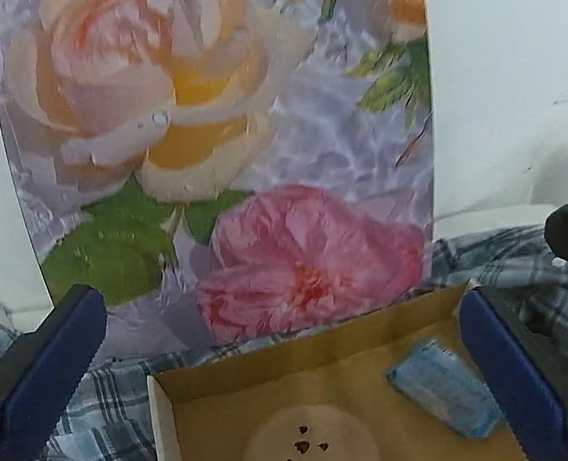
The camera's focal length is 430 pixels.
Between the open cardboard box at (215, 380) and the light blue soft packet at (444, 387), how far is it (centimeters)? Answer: 14.6
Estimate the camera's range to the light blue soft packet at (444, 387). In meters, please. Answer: 0.248
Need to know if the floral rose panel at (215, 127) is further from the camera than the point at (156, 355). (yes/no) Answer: no
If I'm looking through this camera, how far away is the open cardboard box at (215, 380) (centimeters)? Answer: 26.6
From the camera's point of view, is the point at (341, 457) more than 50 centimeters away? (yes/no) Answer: no
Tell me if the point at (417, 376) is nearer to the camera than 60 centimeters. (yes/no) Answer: yes
